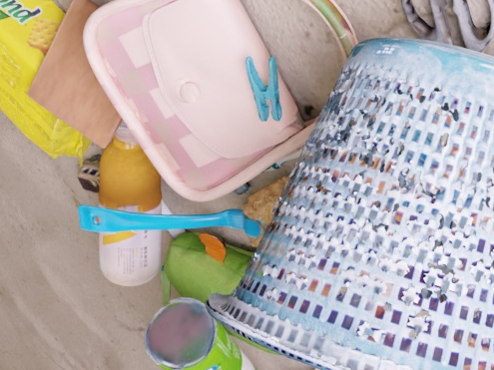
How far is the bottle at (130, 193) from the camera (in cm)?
98.4
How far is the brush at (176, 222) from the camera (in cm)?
84.7
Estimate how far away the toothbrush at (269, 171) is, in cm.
84.4
